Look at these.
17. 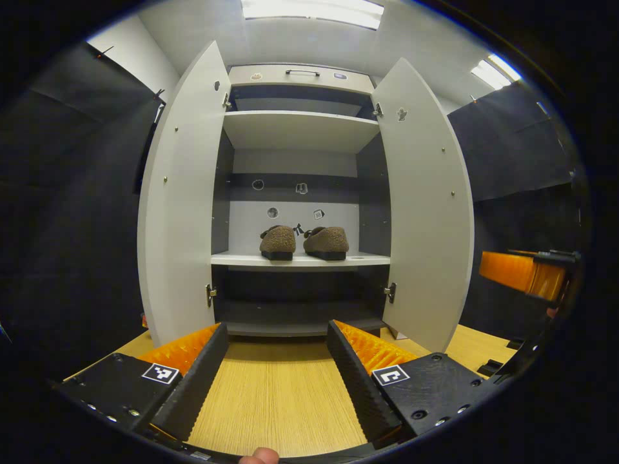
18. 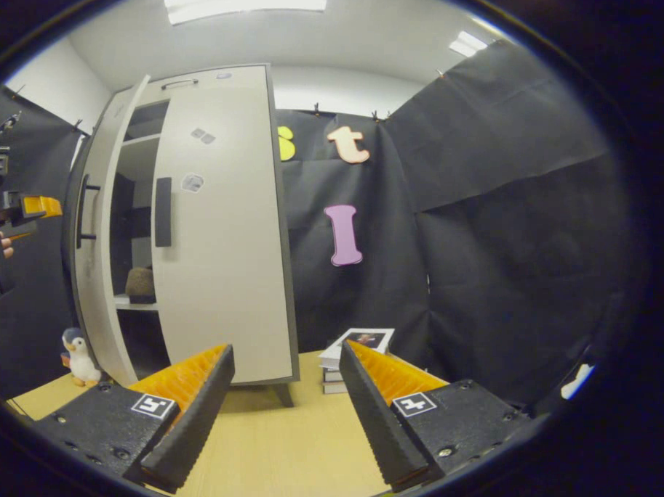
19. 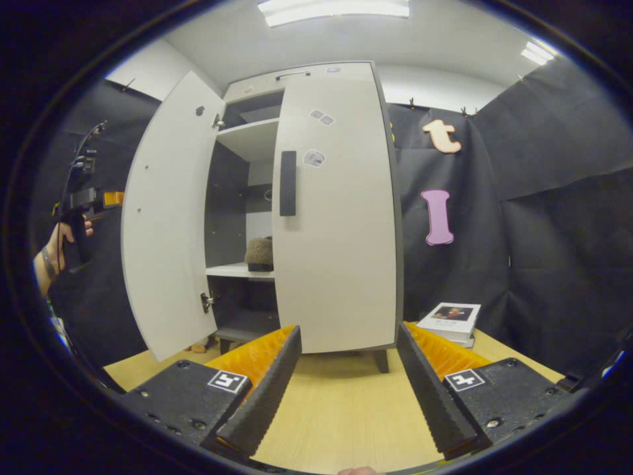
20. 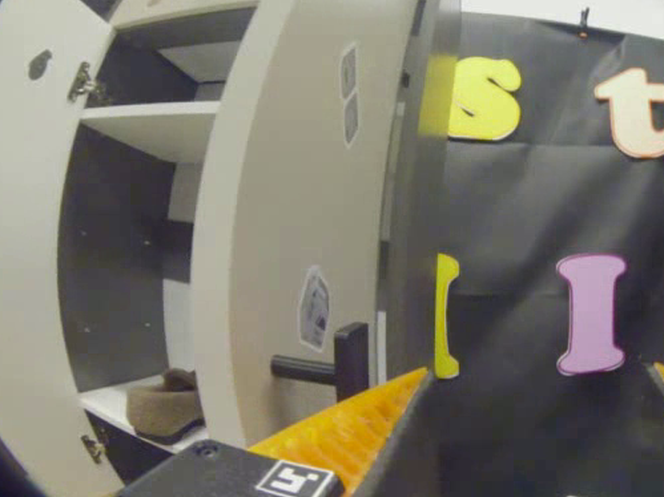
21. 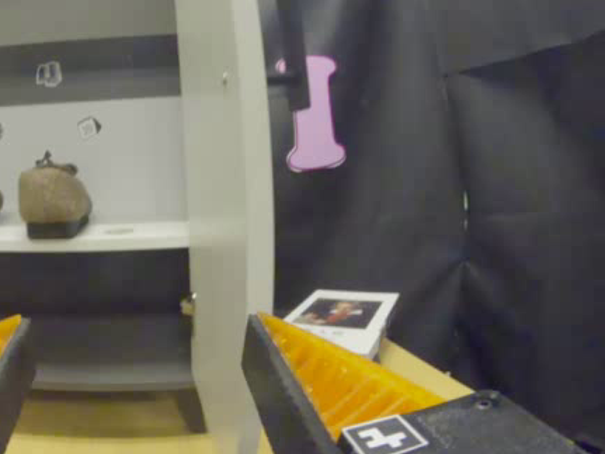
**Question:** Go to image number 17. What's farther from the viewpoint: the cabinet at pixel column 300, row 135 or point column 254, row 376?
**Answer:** The more distant is the cabinet at pixel column 300, row 135.

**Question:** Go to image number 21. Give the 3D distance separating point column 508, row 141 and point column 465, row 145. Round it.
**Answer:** The distance is about 13 centimetres.

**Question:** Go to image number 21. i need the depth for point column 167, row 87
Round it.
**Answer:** Point column 167, row 87 sits about 68 centimetres away.

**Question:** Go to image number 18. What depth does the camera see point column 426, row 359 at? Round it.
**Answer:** 105 centimetres, roughly.

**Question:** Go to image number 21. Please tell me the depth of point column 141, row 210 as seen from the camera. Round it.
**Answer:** I'd estimate 71 centimetres.

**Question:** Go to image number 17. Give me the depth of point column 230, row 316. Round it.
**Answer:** It's 49 centimetres away.

